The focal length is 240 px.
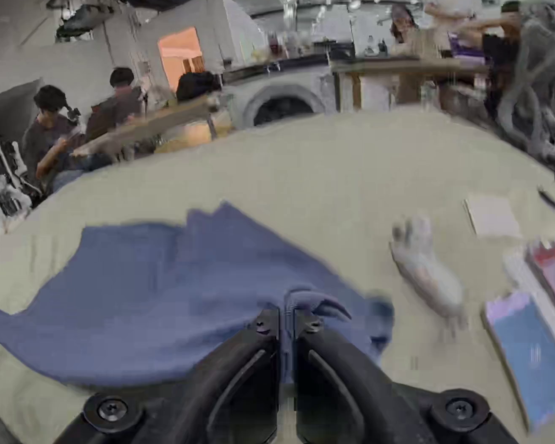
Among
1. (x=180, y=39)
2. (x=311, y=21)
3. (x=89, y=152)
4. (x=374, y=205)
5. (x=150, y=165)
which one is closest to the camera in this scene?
(x=374, y=205)

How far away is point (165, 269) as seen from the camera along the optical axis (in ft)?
0.954

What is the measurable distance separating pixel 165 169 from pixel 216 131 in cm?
69.5

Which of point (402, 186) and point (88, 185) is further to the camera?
point (88, 185)

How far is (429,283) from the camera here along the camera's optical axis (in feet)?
0.684

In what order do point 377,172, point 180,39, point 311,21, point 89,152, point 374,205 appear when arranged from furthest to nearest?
point 311,21
point 180,39
point 89,152
point 377,172
point 374,205

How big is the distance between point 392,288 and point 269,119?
48.11 inches

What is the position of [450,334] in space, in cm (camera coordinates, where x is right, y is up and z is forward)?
(16.4, -11.1, 17.6)

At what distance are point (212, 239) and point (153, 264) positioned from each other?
95 mm

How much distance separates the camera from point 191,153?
34.00 inches

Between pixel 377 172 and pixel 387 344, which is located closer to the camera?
pixel 387 344

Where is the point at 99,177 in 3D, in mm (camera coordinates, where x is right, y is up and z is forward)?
(-886, 205, 975)

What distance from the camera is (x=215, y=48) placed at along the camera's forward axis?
4741 millimetres

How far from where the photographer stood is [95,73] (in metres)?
3.815

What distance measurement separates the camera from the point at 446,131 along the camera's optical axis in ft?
1.850

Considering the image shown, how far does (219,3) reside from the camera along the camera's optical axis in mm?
4093

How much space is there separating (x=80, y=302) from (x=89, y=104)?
19.376 feet

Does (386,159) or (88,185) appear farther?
(88,185)

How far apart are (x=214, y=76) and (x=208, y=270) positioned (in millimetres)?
1201

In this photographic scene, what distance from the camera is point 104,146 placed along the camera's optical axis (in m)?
1.137

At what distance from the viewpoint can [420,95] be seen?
1.515m

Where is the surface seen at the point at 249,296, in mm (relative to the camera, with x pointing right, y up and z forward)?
(-26, -70, 219)

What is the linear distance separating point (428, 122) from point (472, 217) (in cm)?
54.7
